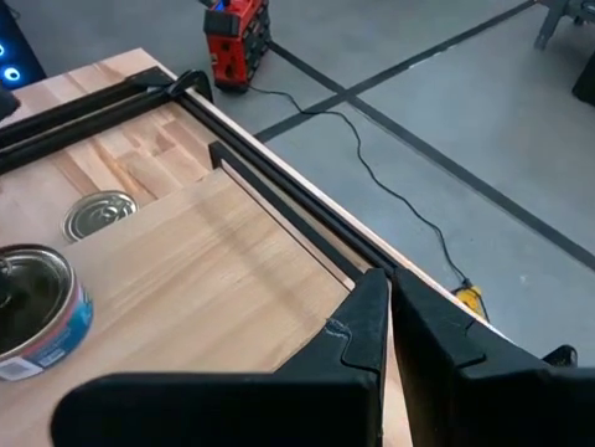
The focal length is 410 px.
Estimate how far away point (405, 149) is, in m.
1.957
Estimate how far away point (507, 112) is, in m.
2.199
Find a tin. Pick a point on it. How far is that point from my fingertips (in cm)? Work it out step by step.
Where the fingertips would meet: at (395, 290), depth ≈ 10.9 cm
Tin: at (30, 334), depth ≈ 25.2 cm
Ahead = object depth − fingertip depth = 25.2 − 10.9 = 14.3 cm
Right of the fingertips ≈ -21.6 cm
Down from the fingertips ≈ 5.3 cm
Distance = √(ahead² + right² + down²) = √(14.3² + (-21.6)² + 5.3²) = 26.4 cm
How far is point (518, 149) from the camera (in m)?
2.011
